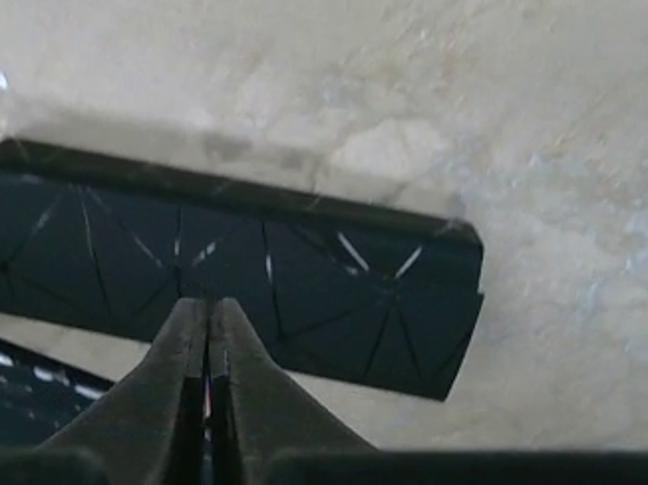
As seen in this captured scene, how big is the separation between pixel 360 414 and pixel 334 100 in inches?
4.64

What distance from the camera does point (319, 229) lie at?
0.234 m

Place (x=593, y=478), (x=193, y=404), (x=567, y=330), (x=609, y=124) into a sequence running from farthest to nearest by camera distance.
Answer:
(x=567, y=330) → (x=609, y=124) → (x=193, y=404) → (x=593, y=478)

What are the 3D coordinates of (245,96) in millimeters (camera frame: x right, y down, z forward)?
(-26, -48, 254)

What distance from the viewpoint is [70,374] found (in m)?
0.292

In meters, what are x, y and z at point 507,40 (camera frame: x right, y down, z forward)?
(0.056, -0.062, 0.248)

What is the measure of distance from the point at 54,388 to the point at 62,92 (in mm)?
115

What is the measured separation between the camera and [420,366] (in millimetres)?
247

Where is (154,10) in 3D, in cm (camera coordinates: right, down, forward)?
(-5.5, -7.4, 24.5)

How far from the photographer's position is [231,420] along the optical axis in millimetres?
88

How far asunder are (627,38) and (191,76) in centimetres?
13.4

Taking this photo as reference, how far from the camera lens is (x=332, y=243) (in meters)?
0.234

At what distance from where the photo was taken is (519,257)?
27.3 cm

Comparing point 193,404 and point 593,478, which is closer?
point 593,478

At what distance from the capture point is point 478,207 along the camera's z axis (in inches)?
10.51

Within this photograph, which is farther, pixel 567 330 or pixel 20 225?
pixel 567 330

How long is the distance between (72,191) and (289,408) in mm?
157

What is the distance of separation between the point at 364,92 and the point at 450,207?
0.048m

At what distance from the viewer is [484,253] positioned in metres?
0.273

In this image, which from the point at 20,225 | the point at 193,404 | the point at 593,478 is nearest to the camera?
the point at 593,478

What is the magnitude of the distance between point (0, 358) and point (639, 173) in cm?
23.5

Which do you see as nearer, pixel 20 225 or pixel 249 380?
pixel 249 380

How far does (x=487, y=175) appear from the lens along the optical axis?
0.864ft
